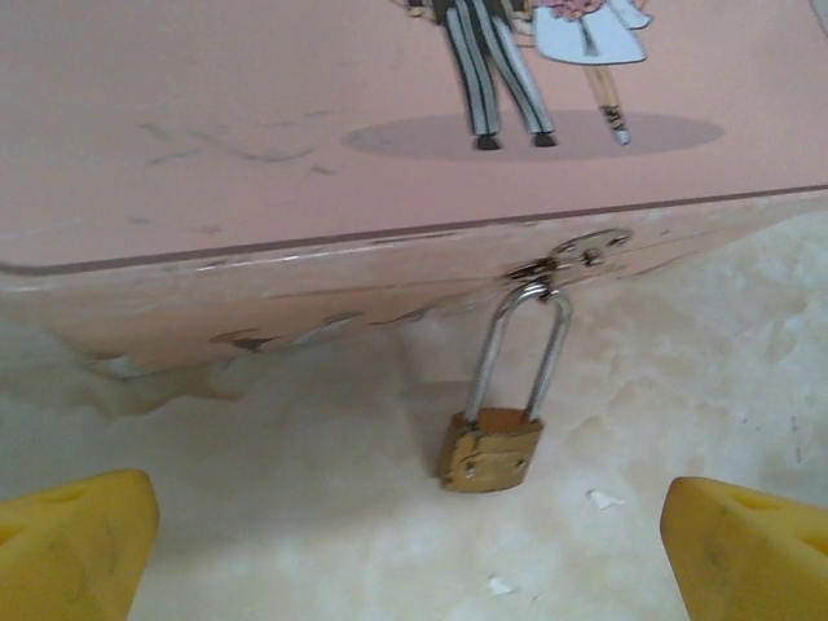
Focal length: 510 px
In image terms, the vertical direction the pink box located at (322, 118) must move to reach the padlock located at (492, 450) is down.
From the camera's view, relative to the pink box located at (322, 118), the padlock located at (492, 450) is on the right.
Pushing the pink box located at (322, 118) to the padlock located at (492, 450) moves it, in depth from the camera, farther
